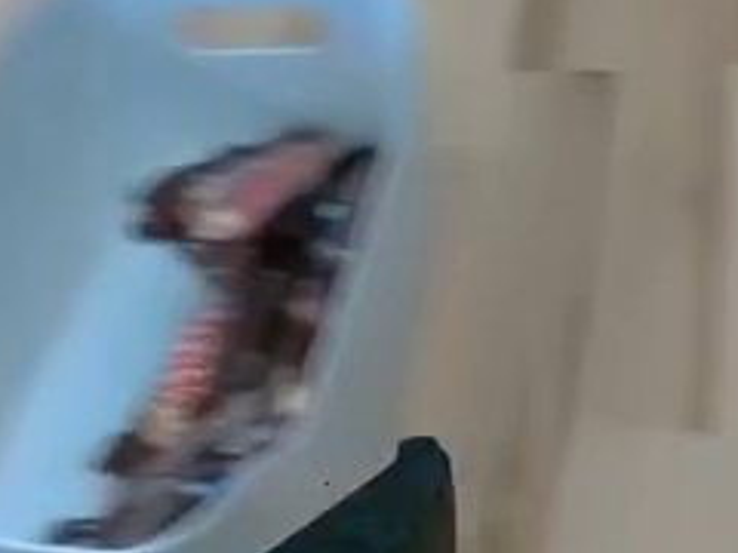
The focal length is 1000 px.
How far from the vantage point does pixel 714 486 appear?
26.3 cm

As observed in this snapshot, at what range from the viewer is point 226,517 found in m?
0.223

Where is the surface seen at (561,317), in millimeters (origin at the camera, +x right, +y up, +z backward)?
(62, -13, -312)

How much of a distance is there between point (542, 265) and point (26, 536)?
0.179 meters

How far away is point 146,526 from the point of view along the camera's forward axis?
26.2 centimetres

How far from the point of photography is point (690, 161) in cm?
33.6

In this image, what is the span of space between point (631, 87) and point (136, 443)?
0.700 ft

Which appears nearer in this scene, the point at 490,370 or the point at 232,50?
the point at 490,370

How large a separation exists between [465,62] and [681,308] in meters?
0.149

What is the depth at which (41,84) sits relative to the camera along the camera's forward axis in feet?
1.167

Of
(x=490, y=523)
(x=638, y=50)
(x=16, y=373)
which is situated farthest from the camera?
(x=638, y=50)

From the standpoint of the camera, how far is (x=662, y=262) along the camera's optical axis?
1.030 feet

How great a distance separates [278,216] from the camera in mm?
311

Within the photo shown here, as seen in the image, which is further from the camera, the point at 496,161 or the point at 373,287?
the point at 496,161

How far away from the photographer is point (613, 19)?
39.1 cm

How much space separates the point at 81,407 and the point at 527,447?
0.487 feet

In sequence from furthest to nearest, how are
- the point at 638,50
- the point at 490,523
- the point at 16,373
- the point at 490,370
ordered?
the point at 638,50 → the point at 16,373 → the point at 490,370 → the point at 490,523

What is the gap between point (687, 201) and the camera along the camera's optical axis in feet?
1.069

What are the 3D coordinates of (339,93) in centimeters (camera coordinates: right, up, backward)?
(-0.8, 6.3, -35.2)

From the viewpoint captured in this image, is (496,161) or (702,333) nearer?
(702,333)

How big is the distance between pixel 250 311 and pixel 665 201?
0.463ft

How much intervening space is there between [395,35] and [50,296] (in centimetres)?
14.9

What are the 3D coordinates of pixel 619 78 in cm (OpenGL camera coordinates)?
(9.6, 7.5, -37.0)
